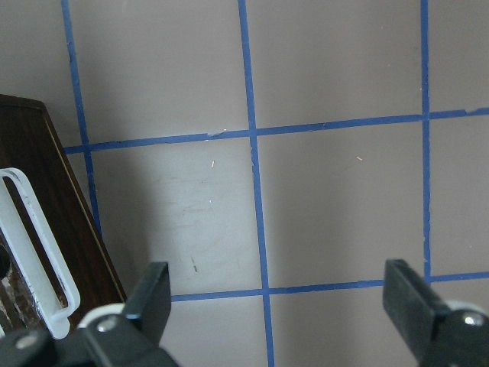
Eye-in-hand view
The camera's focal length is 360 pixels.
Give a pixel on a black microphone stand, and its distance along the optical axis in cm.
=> Black microphone stand not visible
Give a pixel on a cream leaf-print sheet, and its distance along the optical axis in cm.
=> Not in view
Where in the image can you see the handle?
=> (45, 238)
